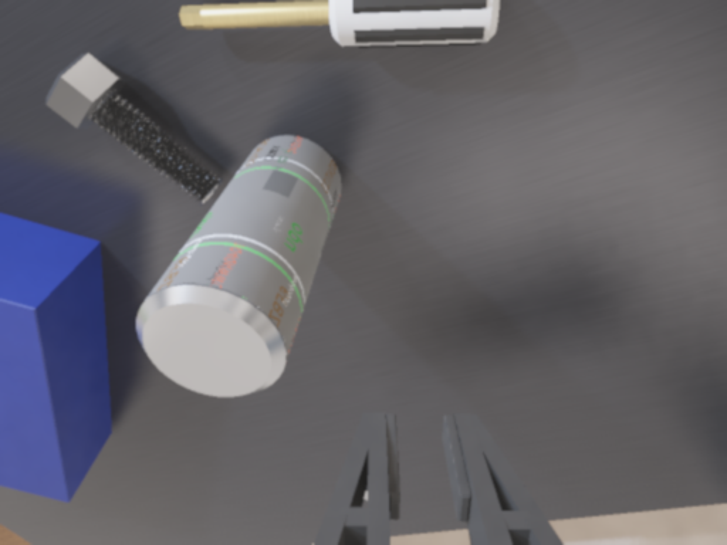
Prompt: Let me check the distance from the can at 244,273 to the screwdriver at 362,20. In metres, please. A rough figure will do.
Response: 0.11

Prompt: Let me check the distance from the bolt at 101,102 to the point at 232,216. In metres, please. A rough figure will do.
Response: 0.11

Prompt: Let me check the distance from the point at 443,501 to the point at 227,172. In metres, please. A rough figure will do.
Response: 0.35

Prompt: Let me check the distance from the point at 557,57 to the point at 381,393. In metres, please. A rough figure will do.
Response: 0.25

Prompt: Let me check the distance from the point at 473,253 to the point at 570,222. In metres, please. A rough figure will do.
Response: 0.05

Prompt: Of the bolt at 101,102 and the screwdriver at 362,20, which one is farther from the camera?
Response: bolt

